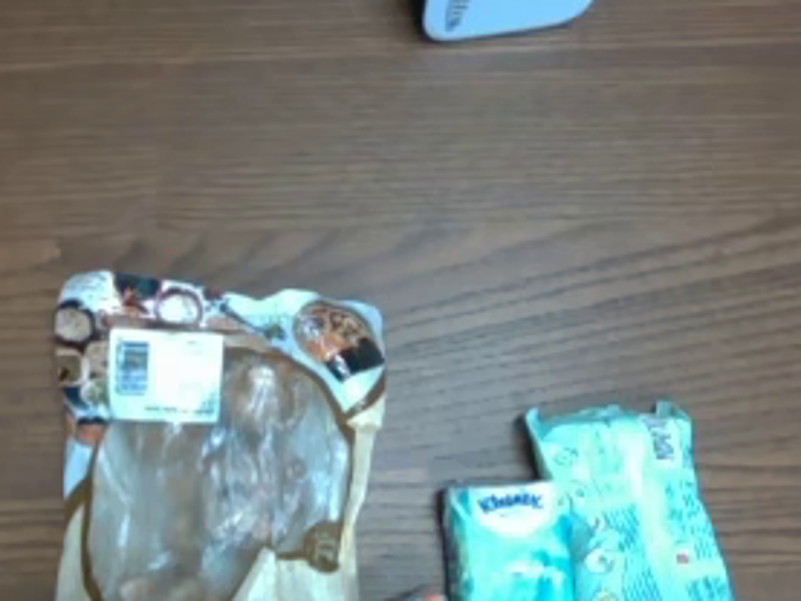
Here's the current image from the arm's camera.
The barcode label at column 163, row 359 sits 16.2 inches from the camera.
The true width of the barcode label at column 163, row 359 is 1.9 inches.
